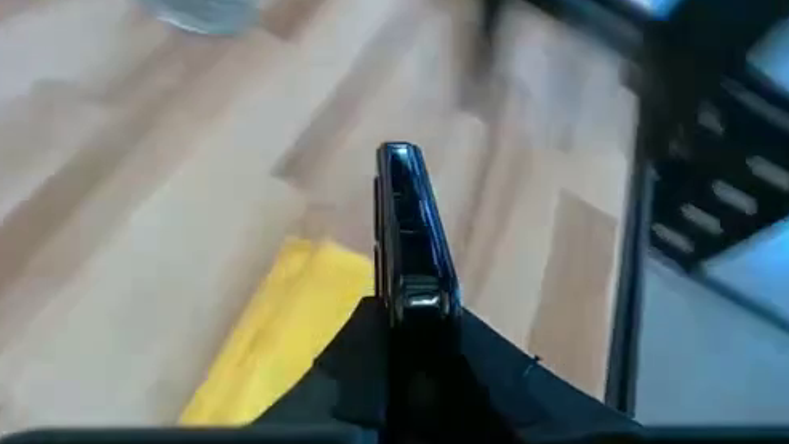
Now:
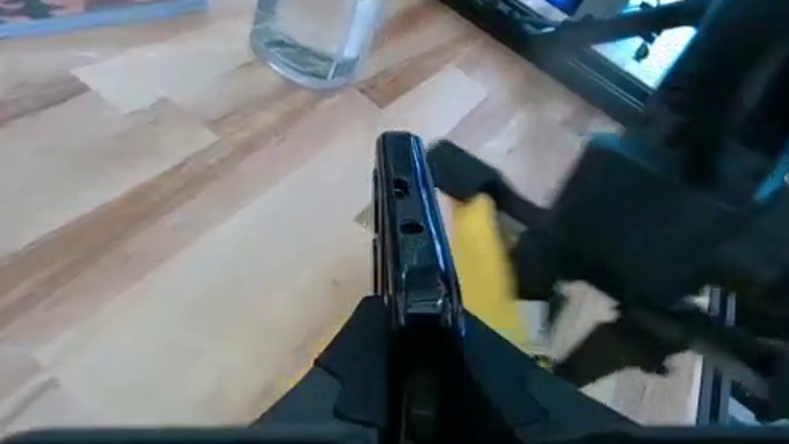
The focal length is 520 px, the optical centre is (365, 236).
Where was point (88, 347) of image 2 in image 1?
[28, 360]
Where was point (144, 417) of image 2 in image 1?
[98, 414]
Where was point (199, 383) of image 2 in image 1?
[144, 371]
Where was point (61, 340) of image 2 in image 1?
[0, 360]
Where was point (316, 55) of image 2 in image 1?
out of view
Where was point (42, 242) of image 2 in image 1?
out of view
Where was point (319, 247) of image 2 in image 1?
[240, 211]
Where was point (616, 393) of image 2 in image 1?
[539, 295]
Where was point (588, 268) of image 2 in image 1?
moved
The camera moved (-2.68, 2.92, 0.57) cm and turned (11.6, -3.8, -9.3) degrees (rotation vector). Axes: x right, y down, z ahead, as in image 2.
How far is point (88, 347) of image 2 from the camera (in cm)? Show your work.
Same point in image 1: (28, 360)
Lens distortion: small
Corrected for the turn = (28, 360) rotated by (-11.6, 3.8, 9.3) degrees = (33, 414)
Disparity in y = 414 − 347 = 67 px
Pixels from centre = 414 − 236 = 178 px
Depth = (focal length × move down − pixels from centre × move ahead) / disparity = (520 × 2.92 − 178 × 0.57) / 67 = (1518.4 − 101.46) / 67 = 1416.94 / 67 = 21.1 cm
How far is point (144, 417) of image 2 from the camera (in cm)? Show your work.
Same point in image 1: (98, 414)
Lens distortion: small
Corrected for the turn = (98, 414) rotated by (-11.6, 3.8, 9.3) degrees = (85, 486)
Disparity in y = 486 − 417 = 69 px
Pixels from centre = 486 − 236 = 250 px
Depth = (focal length × move down − pixels from centre × move ahead) / disparity = (520 × 2.92 − 250 × 0.57) / 69 = (1518.4 − 142.5) / 69 = 1375.9 / 69 = 19.9 cm
